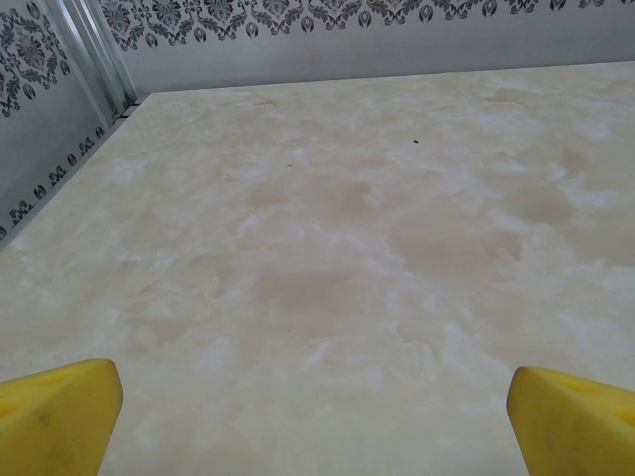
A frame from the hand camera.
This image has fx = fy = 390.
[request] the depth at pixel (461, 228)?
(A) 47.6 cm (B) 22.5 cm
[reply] B
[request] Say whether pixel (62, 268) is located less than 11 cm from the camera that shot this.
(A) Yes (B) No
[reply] B
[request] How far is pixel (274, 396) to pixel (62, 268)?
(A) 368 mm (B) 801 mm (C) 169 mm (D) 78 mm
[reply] C
